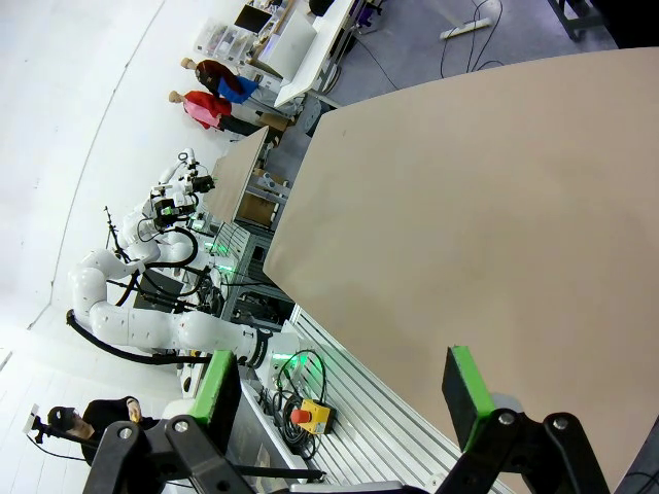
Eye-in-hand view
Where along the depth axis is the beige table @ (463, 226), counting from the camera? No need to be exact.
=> About 56 centimetres
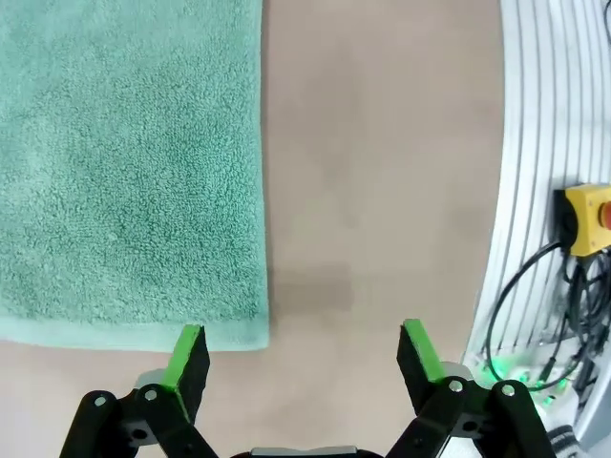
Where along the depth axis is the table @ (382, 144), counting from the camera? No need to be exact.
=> About 17 centimetres
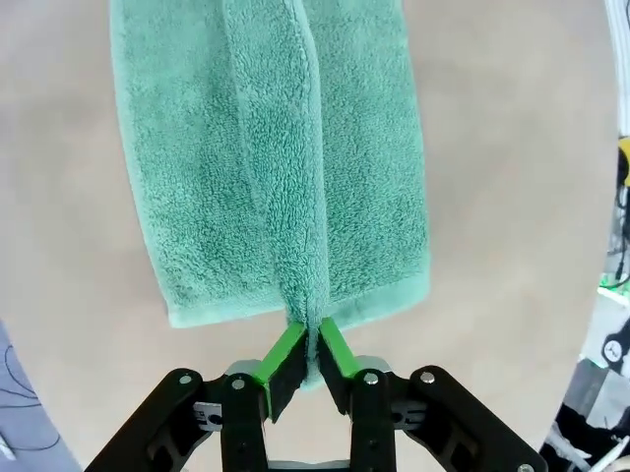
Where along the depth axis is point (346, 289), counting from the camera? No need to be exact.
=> About 25 centimetres
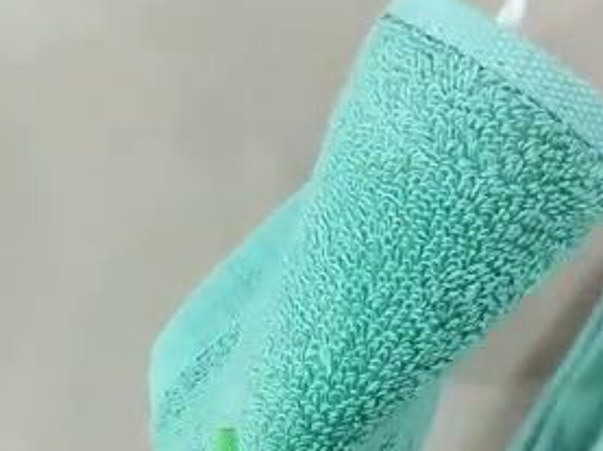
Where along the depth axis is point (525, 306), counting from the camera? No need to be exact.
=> About 36 centimetres
